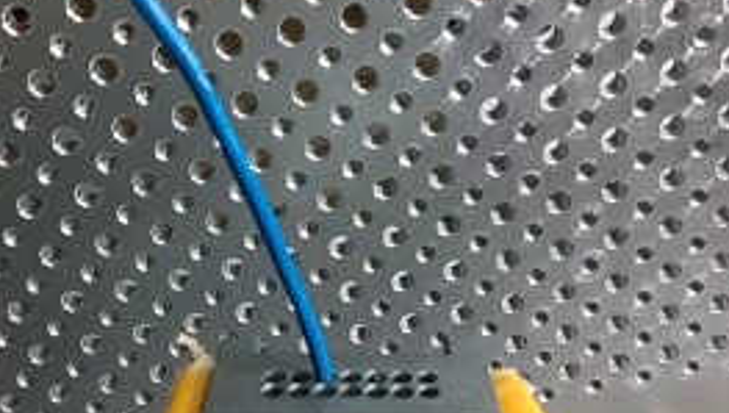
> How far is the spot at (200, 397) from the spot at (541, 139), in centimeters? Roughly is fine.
20 cm
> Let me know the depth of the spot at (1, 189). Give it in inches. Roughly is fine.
11 in
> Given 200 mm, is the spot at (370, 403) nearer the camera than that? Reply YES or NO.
YES
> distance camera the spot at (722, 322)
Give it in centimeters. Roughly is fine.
34 cm
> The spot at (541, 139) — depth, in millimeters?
291 mm
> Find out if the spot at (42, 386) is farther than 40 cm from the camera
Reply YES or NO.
NO
